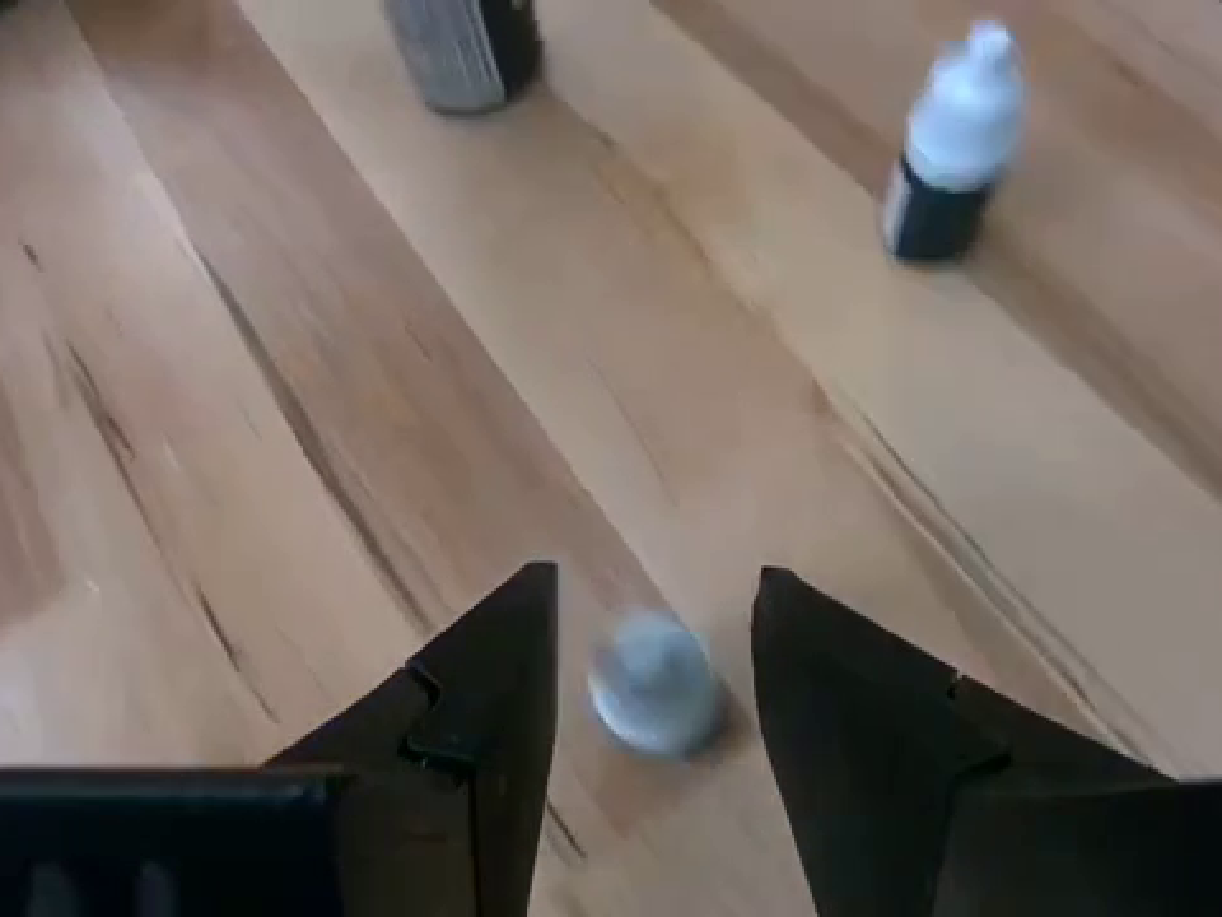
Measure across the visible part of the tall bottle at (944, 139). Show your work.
Physical size ≈ 1.8 cm
Opposite edges: (909, 123), (1004, 167)
Size in the image = √((1004 − 909)² + (167 − 123)²) = 105 px
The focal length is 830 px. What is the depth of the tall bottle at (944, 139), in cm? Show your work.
Distance from the camera = focal length × physical size / size in the image = 830 × 1.8 / 105 = 14.2 cm
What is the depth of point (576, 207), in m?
0.193
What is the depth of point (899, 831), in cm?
6.7
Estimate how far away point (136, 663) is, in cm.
16.3
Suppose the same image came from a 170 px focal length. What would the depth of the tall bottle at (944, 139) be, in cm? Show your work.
Distance from the camera = focal length × physical size / size in the image = 170 × 1.8 / 105 = 2.9 cm
